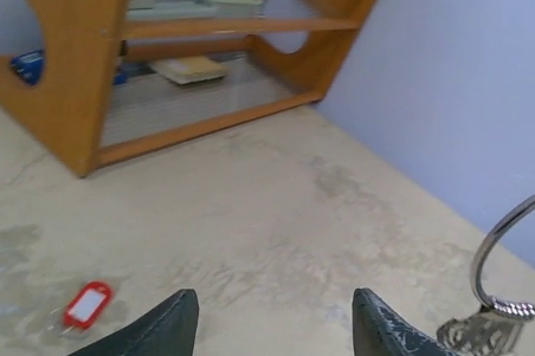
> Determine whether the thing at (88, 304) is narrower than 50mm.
Yes.
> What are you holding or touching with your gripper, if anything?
Nothing
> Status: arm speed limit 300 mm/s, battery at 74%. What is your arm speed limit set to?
300 mm/s
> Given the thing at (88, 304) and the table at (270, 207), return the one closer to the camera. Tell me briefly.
That would be the thing at (88, 304).
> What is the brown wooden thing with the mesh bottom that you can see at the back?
A wooden rack or shelf
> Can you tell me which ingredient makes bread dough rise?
Yeast
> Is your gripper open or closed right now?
My gripper is open.
